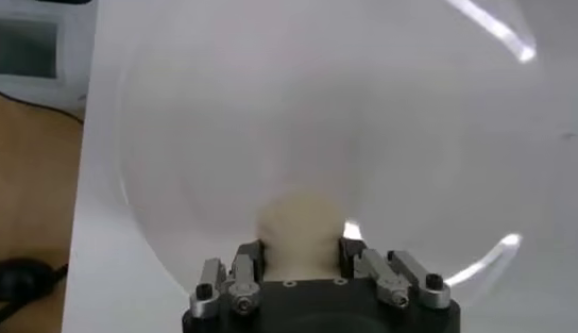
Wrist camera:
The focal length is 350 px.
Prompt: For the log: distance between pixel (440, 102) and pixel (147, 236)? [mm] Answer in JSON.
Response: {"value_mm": 246}

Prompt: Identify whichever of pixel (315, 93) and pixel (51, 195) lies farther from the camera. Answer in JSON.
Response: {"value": "pixel (51, 195)"}

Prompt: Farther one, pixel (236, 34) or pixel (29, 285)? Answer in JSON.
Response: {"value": "pixel (29, 285)"}

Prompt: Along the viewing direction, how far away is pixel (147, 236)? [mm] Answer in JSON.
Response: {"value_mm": 257}

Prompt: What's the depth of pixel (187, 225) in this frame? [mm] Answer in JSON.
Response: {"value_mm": 261}

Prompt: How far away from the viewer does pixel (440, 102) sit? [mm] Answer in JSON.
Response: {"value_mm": 274}

